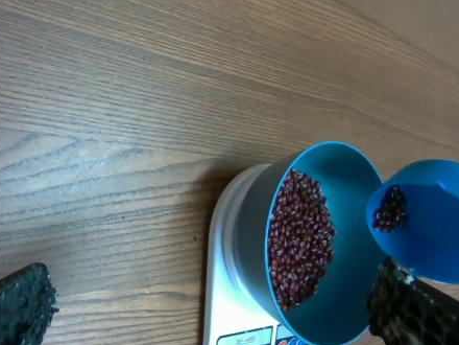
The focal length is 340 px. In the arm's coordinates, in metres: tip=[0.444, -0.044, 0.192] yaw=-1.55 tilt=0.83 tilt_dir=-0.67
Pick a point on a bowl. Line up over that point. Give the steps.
Bowl: pixel (328, 320)
Going straight down, the gripper lands at: (68, 237)
Gap right in the picture ~ 0.208 m
Gap up in the picture ~ -0.074 m
Picture right, in the arm's axes = (cos(yaw), sin(yaw)) = (cos(-1.55), sin(-1.55)) = (0.021, -1.000)
Picture up, in the arm's axes = (-sin(yaw), cos(yaw)) = (1.000, 0.021)
Move = gap right * picture right + gap up * picture up = 0.208 * (0.021, -1.000) + (-0.074) * (1.000, 0.021) = (-0.070, -0.210) m
New position = tip + move = (0.444, -0.044) + (-0.070, -0.210) = (0.374, -0.254) m
Length of the move = sqrt((-0.070)**2 + (-0.210)**2) = 0.221 m
Lined up before the move (within 0.02 m)? 0.221 >= 0.02, so no
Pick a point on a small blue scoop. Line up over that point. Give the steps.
Small blue scoop: pixel (449, 244)
Going straight down, the gripper lands at: (68, 237)
Gap right in the picture ~ 0.215 m
Gap up in the picture ~ 0.000 m
Picture right, in the arm's axes = (cos(yaw), sin(yaw)) = (cos(-1.55), sin(-1.55)) = (0.021, -1.000)
Picture up, in the arm's axes = (-sin(yaw), cos(yaw)) = (1.000, 0.021)
Move = gap right * picture right + gap up * picture up = 0.215 * (0.021, -1.000) + 0.000 * (1.000, 0.021) = (0.005, -0.215) m
New position = tip + move = (0.444, -0.044) + (0.005, -0.215) = (0.449, -0.259) m
Length of the move = sqrt(0.005**2 + (-0.215)**2) = 0.215 m
Lined up before the move (within 0.02 m)? 0.215 >= 0.02, so no
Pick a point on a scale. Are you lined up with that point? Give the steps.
Scale: pixel (242, 328)
Going straight down, the gripper lands at: (68, 237)
Gap right in the picture ~ 0.153 m
Gap up in the picture ~ -0.086 m
Picture right, in the arm's axes = (cos(yaw), sin(yaw)) = (cos(-1.55), sin(-1.55)) = (0.021, -1.000)
Picture up, in the arm's axes = (-sin(yaw), cos(yaw)) = (1.000, 0.021)
Move = gap right * picture right + gap up * picture up = 0.153 * (0.021, -1.000) + (-0.086) * (1.000, 0.021) = (-0.083, -0.155) m
New position = tip + move = (0.444, -0.044) + (-0.083, -0.155) = (0.361, -0.199) m
Length of the move = sqrt((-0.083)**2 + (-0.155)**2) = 0.176 m
Lined up (within 0.02 m)? 0.176 >= 0.02, so no
